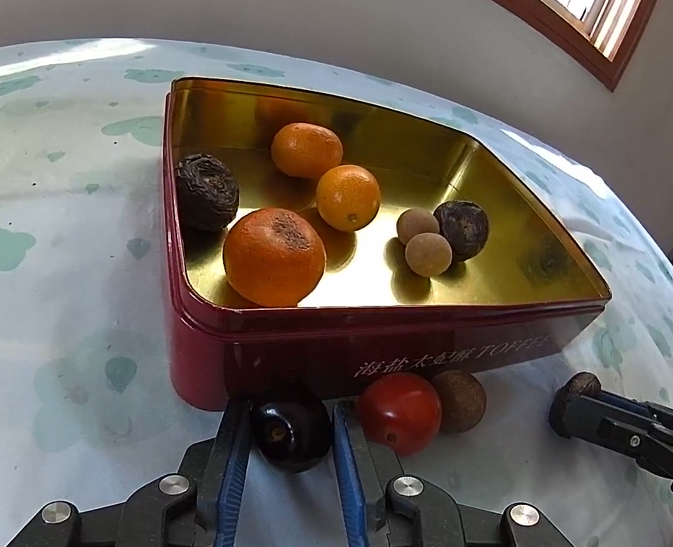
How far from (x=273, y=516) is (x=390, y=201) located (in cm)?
21.1

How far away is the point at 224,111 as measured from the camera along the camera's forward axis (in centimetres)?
21.7

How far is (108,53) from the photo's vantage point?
0.33 m

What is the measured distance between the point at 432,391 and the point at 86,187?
0.631 feet

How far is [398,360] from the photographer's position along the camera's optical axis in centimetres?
13.0

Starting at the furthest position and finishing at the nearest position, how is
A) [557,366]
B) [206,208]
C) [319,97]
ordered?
[319,97] → [557,366] → [206,208]

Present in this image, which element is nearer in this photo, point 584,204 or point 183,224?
point 183,224

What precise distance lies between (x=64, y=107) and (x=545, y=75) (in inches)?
34.97

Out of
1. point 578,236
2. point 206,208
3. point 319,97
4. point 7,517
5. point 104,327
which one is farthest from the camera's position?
point 578,236

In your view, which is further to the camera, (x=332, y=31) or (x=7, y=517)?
(x=332, y=31)

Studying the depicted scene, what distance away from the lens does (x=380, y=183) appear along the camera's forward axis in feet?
0.91

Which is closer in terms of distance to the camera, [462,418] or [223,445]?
[223,445]

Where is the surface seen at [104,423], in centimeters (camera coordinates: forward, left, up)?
(10.2, 7.3, -4.7)

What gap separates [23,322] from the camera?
112mm

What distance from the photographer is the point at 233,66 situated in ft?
1.25

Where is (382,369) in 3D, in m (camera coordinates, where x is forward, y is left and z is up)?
(0.131, -0.016, -0.032)

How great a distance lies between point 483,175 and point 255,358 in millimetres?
257

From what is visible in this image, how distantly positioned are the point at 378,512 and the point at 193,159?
0.16 metres

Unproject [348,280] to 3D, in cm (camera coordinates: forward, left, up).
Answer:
(19.1, -0.6, -0.3)

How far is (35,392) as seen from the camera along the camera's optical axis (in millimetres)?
97

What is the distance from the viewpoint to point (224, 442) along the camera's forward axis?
9.0cm

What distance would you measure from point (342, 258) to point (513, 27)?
0.73 meters

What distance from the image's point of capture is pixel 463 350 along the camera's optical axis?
0.474ft
